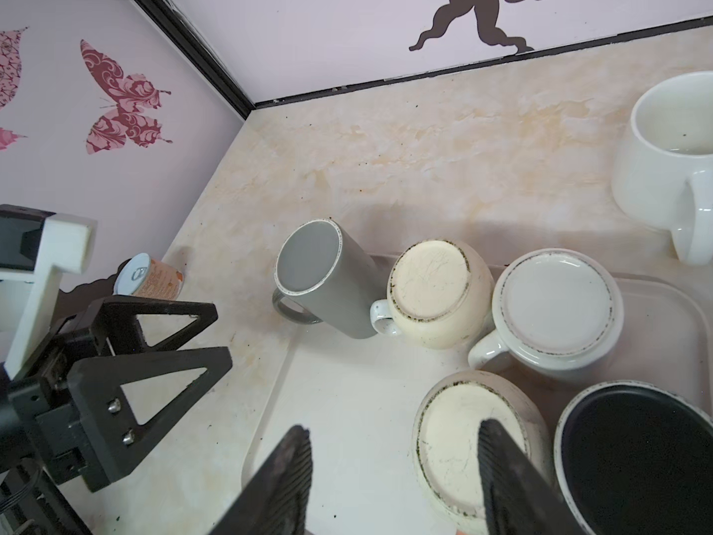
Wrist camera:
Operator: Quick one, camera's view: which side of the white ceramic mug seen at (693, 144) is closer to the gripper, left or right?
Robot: Left.
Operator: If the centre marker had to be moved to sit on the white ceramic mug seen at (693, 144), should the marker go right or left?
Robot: Right.
